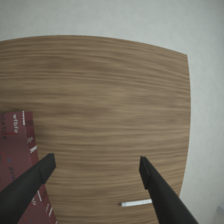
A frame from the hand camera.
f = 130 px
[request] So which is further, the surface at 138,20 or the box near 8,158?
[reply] surface at 138,20
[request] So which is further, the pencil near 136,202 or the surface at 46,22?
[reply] surface at 46,22
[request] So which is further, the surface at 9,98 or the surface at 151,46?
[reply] surface at 151,46
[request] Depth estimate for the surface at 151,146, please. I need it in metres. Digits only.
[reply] 0.238
